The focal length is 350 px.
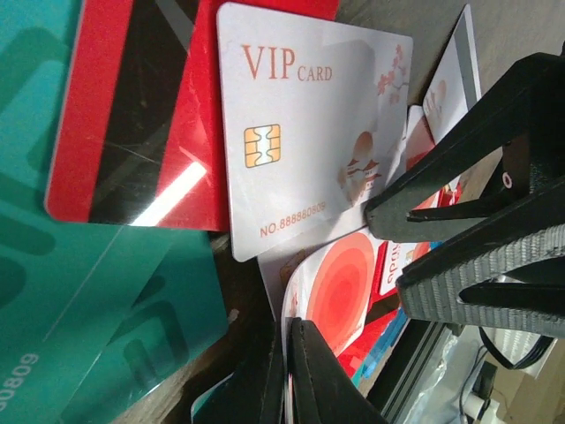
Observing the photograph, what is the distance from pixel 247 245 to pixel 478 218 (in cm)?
9.2

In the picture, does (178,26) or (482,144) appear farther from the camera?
(482,144)

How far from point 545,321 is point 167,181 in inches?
3.98

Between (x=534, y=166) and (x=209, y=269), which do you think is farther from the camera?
(x=534, y=166)

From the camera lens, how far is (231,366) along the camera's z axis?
10.5 centimetres

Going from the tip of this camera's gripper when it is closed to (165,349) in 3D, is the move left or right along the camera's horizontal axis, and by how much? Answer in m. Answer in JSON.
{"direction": "left", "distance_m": 0.030}

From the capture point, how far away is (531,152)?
0.384 feet

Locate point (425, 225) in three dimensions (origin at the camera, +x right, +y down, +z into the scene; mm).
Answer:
(52, 4, 130)

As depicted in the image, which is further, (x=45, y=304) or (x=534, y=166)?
(x=534, y=166)

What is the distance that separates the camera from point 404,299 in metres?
0.097

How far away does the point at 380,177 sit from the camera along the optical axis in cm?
12.8

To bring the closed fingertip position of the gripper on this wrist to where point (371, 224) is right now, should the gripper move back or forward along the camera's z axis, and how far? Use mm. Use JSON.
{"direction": "forward", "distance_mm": 33}

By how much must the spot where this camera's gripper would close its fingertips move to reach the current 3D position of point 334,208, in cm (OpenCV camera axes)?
(1.5, -3.7, 1.5)

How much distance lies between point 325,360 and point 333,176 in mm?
55

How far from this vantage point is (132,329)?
2.94 inches

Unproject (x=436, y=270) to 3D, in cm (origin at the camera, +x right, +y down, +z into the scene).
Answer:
(3.9, 1.4, 8.9)

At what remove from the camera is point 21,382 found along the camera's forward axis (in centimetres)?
6.1

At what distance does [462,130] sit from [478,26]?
0.089 m

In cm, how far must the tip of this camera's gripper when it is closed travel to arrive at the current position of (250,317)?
1.5

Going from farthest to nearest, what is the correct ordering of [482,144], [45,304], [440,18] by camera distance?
[440,18], [482,144], [45,304]

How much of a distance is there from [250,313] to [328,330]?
1.54 inches

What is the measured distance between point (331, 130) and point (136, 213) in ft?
0.188

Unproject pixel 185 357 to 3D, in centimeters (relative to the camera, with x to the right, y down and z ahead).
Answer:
(-2.6, 3.7, 8.9)

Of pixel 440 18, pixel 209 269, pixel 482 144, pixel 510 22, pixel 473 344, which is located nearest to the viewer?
pixel 209 269

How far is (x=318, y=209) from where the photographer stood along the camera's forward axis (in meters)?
0.103

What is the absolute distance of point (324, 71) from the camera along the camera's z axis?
89mm

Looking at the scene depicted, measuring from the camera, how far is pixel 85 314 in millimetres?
66
